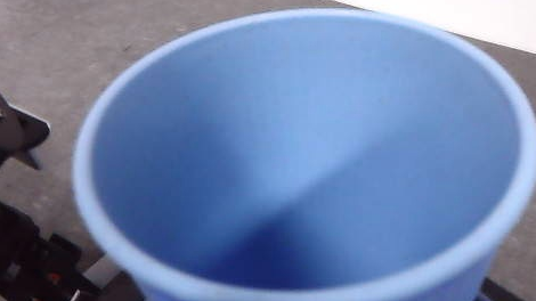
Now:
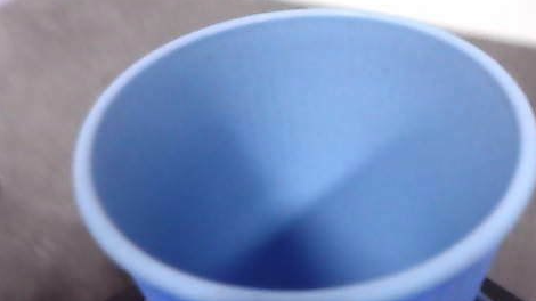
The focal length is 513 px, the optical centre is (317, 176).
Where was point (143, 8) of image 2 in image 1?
out of view
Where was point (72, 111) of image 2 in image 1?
[67, 78]
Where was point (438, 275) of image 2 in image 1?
on the gripper
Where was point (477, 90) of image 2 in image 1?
moved
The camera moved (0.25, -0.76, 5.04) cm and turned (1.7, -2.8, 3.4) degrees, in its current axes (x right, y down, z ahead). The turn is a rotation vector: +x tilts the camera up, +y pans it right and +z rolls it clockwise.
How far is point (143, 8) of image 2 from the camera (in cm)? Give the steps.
Same point in image 1: out of view, so can't triangulate
Estimated depth ~ 77.2 cm
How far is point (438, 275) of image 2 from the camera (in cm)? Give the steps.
Same point in image 1: it moves with the camera, so can't triangulate
Estimated depth ~ 6.1 cm
